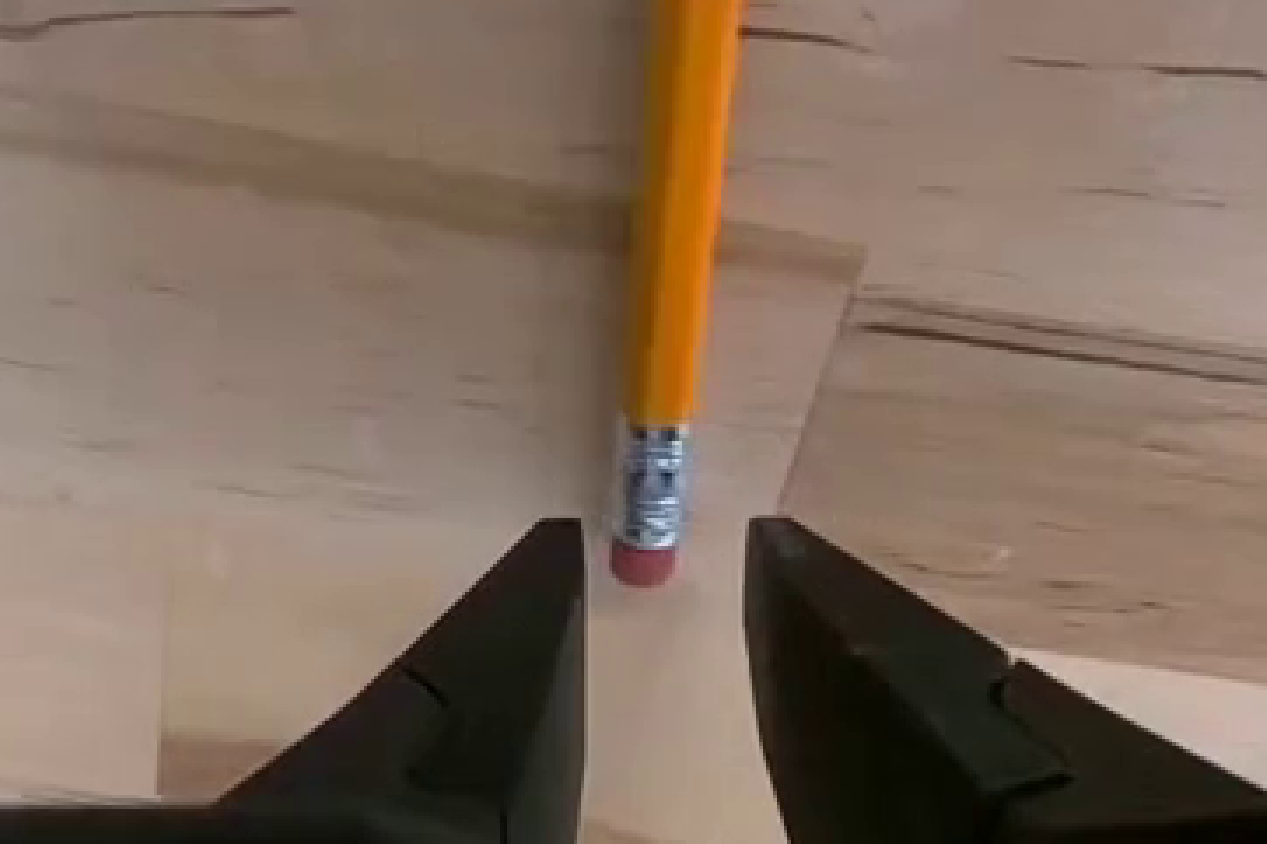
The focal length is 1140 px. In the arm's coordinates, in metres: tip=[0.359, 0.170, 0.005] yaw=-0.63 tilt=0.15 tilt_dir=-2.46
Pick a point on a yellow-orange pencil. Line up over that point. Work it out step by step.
Yellow-orange pencil: pixel (687, 40)
Going straight down, the gripper lands at: (682, 517)
Error right in the picture: about -0.002 m
Error up in the picture: about 0.047 m
Picture right, in the arm's axes = (cos(yaw), sin(yaw)) = (cos(-0.63), sin(-0.63)) = (0.808, -0.589)
Picture up, in the arm's axes = (-sin(yaw), cos(yaw)) = (0.589, 0.808)
Move = error right * picture right + error up * picture up = -0.002 * (0.808, -0.589) + 0.047 * (0.589, 0.808) = (0.026, 0.039) m
Target = tip + move = (0.359, 0.170) + (0.026, 0.039) = (0.385, 0.209) m
Length of the move = sqrt(0.026^2 + 0.039^2) = 0.047 m
Lined up to begin with (within 0.02 m)? 0.047 >= 0.02, so no
